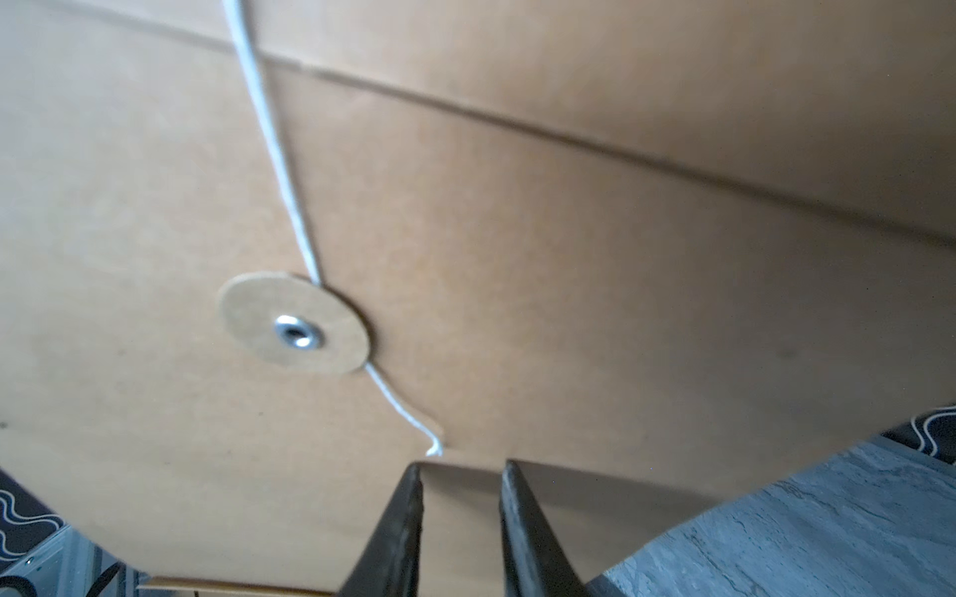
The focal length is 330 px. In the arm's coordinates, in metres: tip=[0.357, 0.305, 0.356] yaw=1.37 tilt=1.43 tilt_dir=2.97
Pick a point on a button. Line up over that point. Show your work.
Button: at (295, 331)
Going straight down, the gripper lands at: (465, 482)
Gap right in the picture: about -0.023 m
Gap up in the picture: about 0.001 m
Picture right, in the arm's axes = (cos(yaw), sin(yaw)) = (cos(1.37), sin(1.37)) = (0.199, 0.980)
Picture up, in the arm's axes = (-sin(yaw), cos(yaw)) = (-0.980, 0.199)
Move = gap right * picture right + gap up * picture up = -0.023 * (0.199, 0.980) + 0.001 * (-0.980, 0.199) = (-0.006, -0.022) m
Target = tip + move = (0.357, 0.305) + (-0.006, -0.022) = (0.351, 0.283) m
Distance to move = sqrt((-0.006)^2 + (-0.022)^2) = 0.023 m
Lined up already (within 0.02 m)? 0.023 >= 0.02, so no
